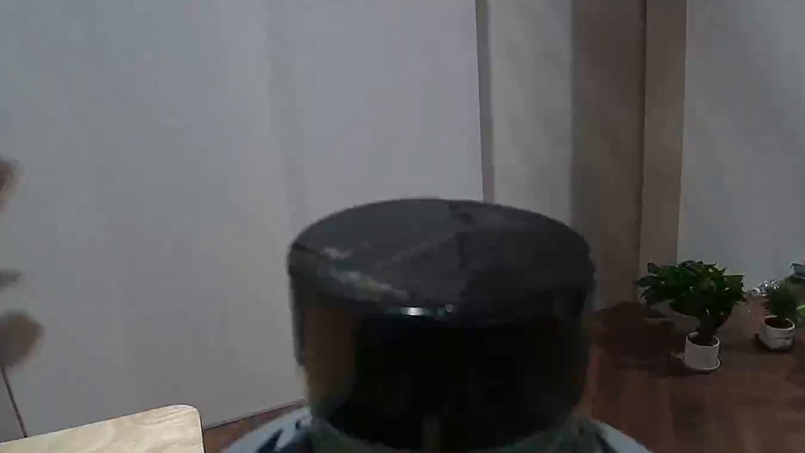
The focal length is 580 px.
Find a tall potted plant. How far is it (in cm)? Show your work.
Pixel: (698, 289)
Endpoints: (641, 294), (723, 323)
Apparent span = √((723 - 641)² + (323 - 294)²) = 87 px
Actual span ≈ 28.9 cm
Distance = focal length · actual span / apparent span = 580 · 28.9 / 87 = 192.7 cm
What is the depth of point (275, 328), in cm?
163.6
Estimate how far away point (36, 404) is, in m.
1.389
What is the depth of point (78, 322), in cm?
139.5
